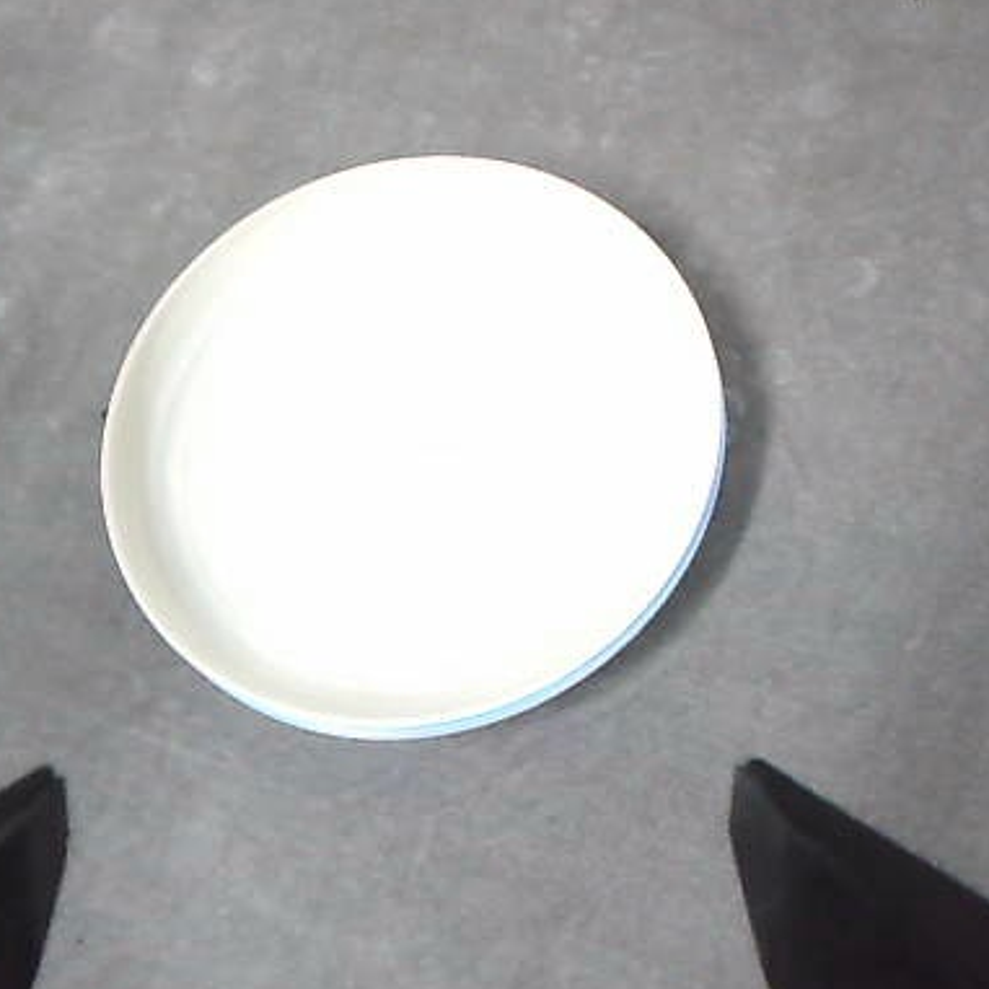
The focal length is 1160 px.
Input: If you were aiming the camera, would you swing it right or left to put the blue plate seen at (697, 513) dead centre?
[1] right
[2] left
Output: [1]
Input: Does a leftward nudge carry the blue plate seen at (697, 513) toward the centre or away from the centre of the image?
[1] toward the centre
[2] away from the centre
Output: [1]
